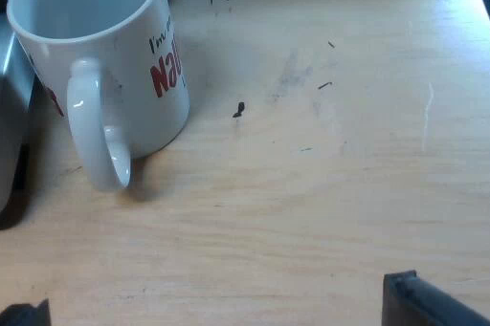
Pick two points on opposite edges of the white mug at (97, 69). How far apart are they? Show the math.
True size ~ 7.5 cm
Endpoints: (42, 83), (176, 51)
Size in pixels = sqrt((176 - 42)**2 + (83 - 51)**2) = 138 px
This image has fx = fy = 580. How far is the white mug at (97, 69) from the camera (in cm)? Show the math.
Distance = focal length * true size / size in pixels = 580 * 7.5 / 138 = 31.5 cm
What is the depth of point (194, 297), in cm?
29.9
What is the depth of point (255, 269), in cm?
30.3
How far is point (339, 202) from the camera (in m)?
0.318
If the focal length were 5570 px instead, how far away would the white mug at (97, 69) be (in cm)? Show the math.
Distance = focal length * true size / size in pixels = 5570 * 7.5 / 138 = 302.7 cm
